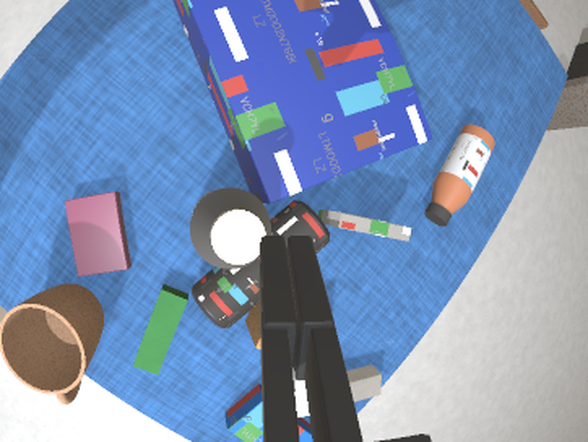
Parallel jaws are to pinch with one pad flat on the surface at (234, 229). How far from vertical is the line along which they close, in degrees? 0
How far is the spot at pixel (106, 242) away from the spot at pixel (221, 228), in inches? 6.8
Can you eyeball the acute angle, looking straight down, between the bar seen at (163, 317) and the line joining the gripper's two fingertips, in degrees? 66
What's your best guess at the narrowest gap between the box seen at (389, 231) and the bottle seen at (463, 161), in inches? 1.9
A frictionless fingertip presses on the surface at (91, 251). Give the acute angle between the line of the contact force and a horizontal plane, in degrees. 90
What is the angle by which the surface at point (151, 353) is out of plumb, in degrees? 90
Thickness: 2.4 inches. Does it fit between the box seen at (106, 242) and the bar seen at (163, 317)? No.
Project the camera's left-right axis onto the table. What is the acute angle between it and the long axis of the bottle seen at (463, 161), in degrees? 55
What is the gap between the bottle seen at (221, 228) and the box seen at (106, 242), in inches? 2.7
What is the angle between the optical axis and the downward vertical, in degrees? 16
